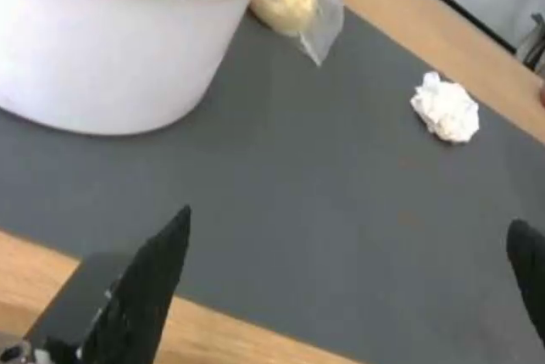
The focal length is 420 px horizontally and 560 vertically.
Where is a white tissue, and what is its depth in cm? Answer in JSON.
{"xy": [444, 105], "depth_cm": 44.6}
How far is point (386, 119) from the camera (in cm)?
43.4
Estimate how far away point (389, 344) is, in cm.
27.9
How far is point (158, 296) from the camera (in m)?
0.108
